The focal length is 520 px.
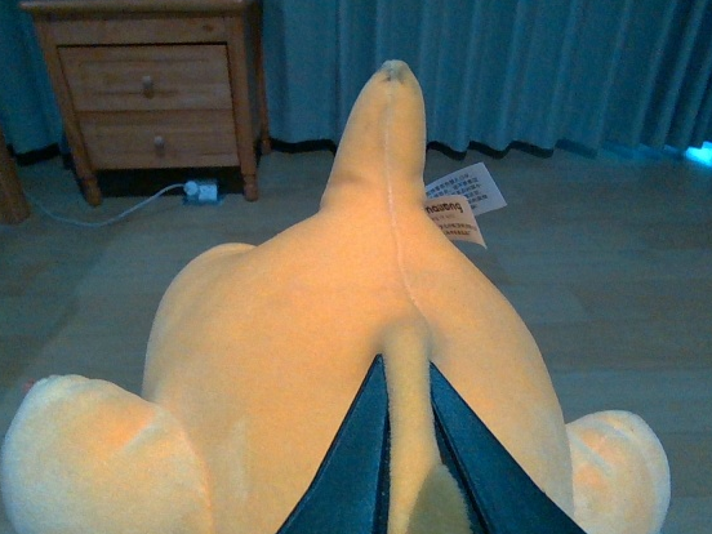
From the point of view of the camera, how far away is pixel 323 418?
109 millimetres

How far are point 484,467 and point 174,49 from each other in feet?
4.304

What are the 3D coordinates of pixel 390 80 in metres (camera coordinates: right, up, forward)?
(0.011, 0.063, 0.172)

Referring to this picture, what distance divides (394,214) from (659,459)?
0.405 ft

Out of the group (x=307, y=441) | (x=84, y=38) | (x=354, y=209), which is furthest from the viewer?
(x=84, y=38)

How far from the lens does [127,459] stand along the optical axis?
0.397ft

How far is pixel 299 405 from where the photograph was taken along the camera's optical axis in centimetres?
11.2

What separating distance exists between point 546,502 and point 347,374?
53 millimetres

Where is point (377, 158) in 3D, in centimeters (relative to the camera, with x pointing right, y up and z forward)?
(0.7, 3.5, 16.6)

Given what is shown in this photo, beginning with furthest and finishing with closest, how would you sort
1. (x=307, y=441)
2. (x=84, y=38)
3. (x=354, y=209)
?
(x=84, y=38) → (x=354, y=209) → (x=307, y=441)

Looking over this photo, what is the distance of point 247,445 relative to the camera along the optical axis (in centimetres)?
11.4

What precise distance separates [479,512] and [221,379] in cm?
7.9

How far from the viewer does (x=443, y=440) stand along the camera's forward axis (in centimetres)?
7.8

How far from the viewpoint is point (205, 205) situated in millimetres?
1368

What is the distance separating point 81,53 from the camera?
3.846 ft

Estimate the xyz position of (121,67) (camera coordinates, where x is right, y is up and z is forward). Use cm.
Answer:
(-55.1, 46.9, 119.2)

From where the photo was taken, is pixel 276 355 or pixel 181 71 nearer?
pixel 276 355

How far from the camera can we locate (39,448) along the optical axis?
0.123 meters

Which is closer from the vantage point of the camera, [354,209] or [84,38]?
[354,209]

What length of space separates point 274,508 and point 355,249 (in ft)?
0.231

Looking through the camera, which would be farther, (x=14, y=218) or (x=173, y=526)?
(x=14, y=218)

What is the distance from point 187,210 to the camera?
134.0 centimetres
